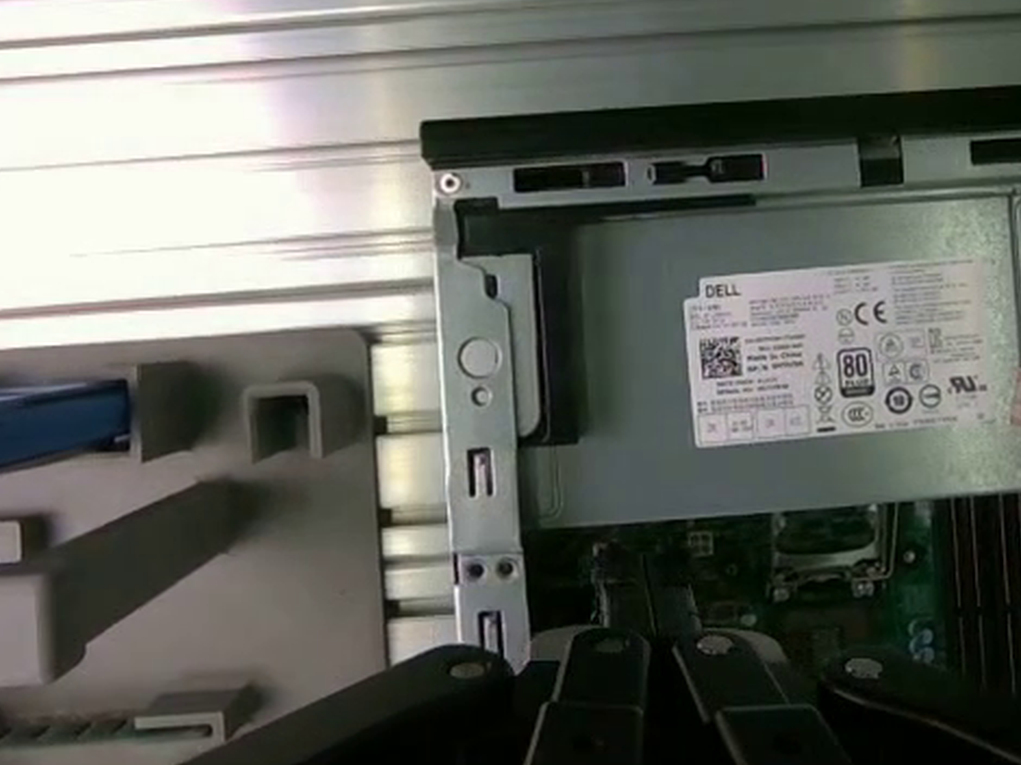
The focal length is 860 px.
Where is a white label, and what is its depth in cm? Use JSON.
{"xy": [848, 350], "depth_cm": 21.7}
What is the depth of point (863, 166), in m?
0.208
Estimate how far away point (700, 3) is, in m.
0.376
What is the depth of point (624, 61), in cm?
37.5
